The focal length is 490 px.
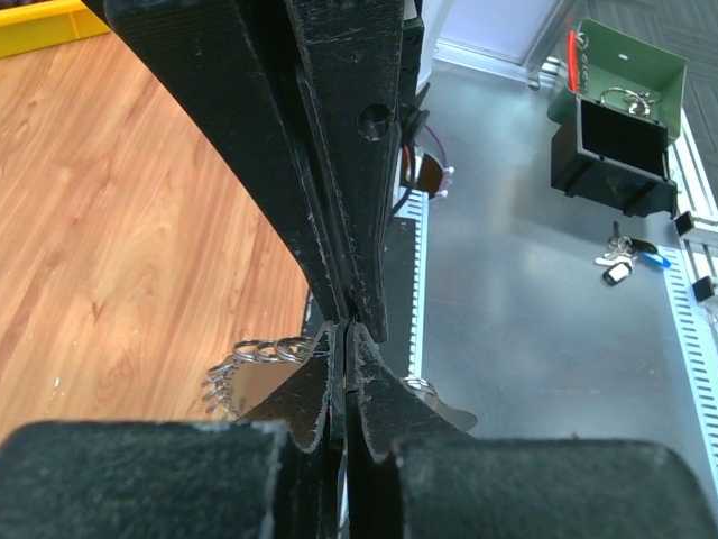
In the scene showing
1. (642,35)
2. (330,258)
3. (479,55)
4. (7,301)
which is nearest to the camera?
(330,258)

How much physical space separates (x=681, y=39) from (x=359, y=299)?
3345 mm

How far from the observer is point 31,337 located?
447 millimetres

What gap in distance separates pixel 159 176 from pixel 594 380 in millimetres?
557

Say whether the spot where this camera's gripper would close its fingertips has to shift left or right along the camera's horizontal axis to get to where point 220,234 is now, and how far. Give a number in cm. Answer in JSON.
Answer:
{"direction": "left", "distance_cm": 15.2}

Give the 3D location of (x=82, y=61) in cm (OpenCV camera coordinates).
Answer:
(-36.2, -27.2, 62.3)

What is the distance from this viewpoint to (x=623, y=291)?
63.4 cm

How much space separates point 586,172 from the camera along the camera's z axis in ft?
2.123

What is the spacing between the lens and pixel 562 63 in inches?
32.23

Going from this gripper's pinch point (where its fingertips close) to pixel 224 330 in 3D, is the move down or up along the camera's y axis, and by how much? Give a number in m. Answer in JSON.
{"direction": "down", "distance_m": 0.044}

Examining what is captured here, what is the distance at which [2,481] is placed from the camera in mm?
31

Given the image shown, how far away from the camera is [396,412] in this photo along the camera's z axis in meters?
0.081

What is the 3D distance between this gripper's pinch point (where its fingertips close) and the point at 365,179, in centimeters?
5.1

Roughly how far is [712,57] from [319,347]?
11.186 ft

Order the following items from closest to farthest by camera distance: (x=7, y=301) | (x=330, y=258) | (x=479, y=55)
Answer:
(x=330, y=258), (x=7, y=301), (x=479, y=55)

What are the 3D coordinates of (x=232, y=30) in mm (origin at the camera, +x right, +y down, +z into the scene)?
(-22, -42, 84)

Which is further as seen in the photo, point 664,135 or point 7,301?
point 664,135

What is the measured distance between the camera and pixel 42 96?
583 mm

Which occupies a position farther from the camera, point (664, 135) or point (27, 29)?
point (664, 135)

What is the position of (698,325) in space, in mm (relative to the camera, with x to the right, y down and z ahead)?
(441, 72, 633)

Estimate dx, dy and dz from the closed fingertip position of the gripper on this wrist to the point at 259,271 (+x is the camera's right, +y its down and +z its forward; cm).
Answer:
(-10.5, -1.7, 38.4)

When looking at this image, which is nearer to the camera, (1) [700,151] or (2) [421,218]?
(2) [421,218]

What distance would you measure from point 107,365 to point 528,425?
1.409 ft

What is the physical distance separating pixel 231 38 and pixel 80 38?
0.705 meters

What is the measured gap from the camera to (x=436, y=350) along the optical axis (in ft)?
1.745

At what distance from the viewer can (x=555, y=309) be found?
0.595 metres

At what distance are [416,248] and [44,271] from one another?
0.404 metres
